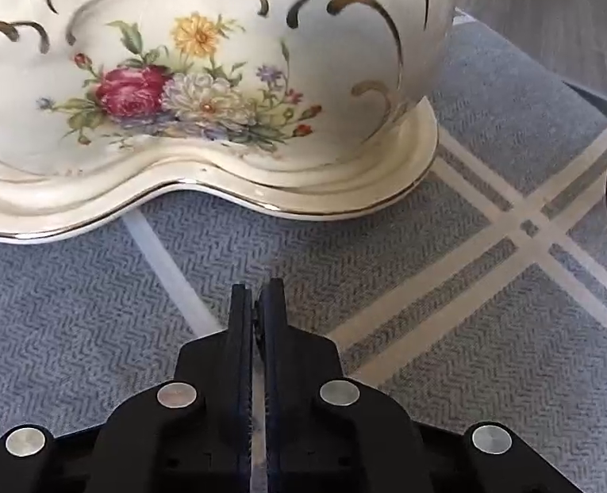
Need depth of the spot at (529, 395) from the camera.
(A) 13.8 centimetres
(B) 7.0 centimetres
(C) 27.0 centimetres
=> A
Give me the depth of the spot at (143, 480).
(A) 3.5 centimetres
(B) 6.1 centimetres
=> B
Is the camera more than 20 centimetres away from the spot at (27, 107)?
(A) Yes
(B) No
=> B
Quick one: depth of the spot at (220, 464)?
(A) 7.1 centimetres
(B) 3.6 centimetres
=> A
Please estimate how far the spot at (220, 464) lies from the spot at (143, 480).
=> 1.4 centimetres
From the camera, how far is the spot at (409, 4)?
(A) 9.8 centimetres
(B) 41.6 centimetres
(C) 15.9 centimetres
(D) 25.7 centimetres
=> A
